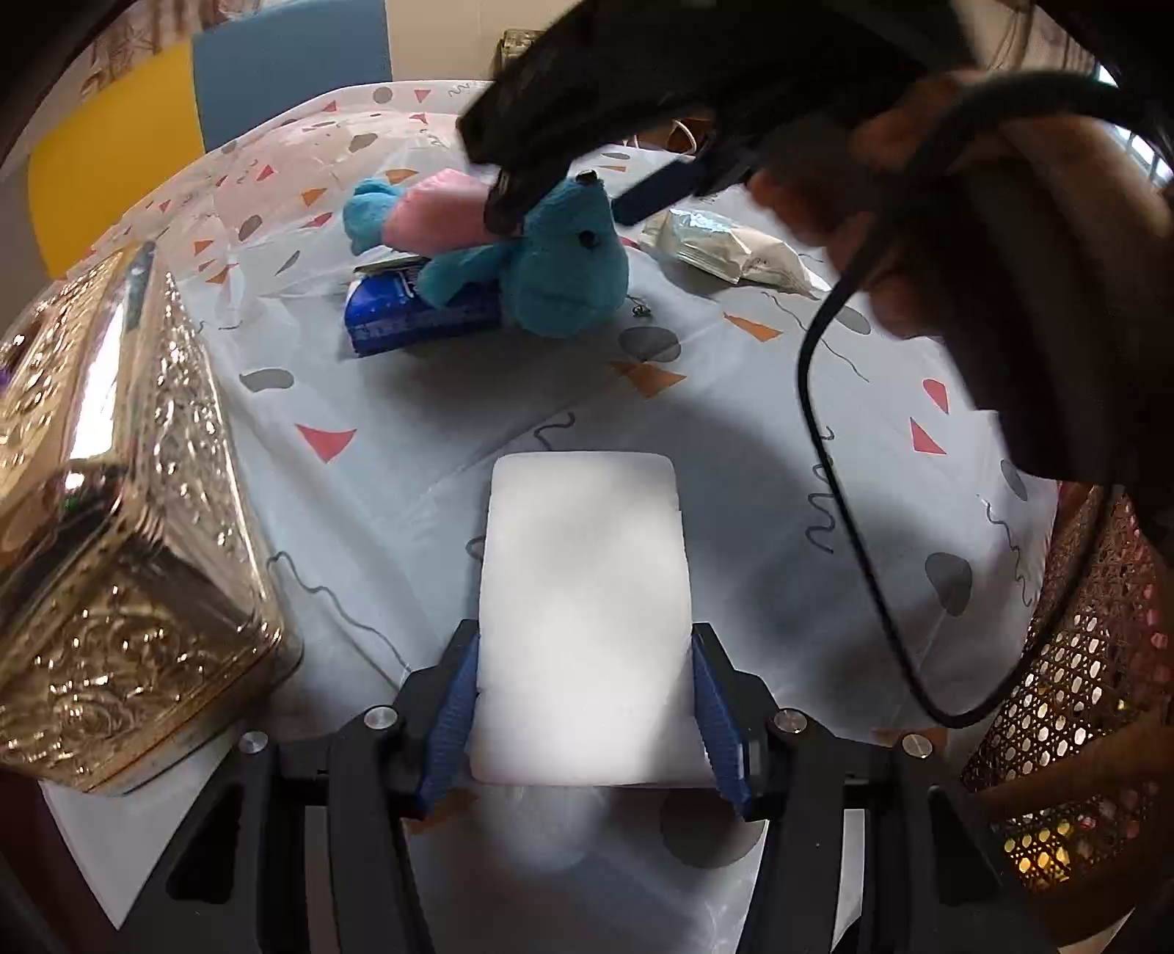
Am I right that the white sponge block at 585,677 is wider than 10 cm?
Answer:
No.
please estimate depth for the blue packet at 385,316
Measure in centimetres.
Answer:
The blue packet at 385,316 is at a depth of 18.1 cm.
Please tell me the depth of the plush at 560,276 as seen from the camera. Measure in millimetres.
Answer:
The estimated depth of the plush at 560,276 from the camera is 172 mm.
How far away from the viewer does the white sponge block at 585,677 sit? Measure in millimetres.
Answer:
In camera coordinates, the white sponge block at 585,677 has a depth of 110 mm.
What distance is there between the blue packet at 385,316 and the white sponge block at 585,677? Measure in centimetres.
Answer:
The vector from the blue packet at 385,316 to the white sponge block at 585,677 has a length of 17.7 cm.
